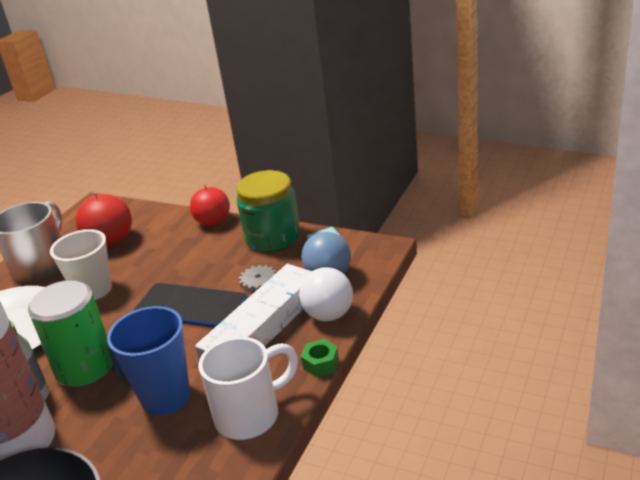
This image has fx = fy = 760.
Operator: Along the viewing direction, how far away is the phone seen at (194, 303)?
[A] 102.0 centimetres
[B] 50.9 centimetres
[C] 25.4 centimetres
Robot: A
Operator: By what amount is the surface at (408, 13) deeper than the gear seen at (256, 277)?
[A] 73.0 centimetres
[B] 149.1 centimetres
[C] 304.6 centimetres
Robot: B
Operator: What distance is the ball seen at (326, 294) from the camera at?
[A] 40.7 centimetres
[B] 140.0 centimetres
[C] 61.5 centimetres
[D] 92.8 centimetres
Robot: D
Operator: Measure how much further back the surface at (585, 123) is relative to the nut seen at (319, 352).
[A] 292.4 centimetres
[B] 190.4 centimetres
Robot: B
Operator: How far off is the surface at (491, 367) from whoever took this picture?
[A] 285.1 centimetres
[B] 198.4 centimetres
Robot: B
Operator: what is distance of the surface at (94, 333) to the camera
[A] 161.3 centimetres
[B] 89.7 centimetres
Robot: B
Operator: depth of the surface at (183, 191)
[A] 298.6 centimetres
[B] 154.5 centimetres
Robot: A
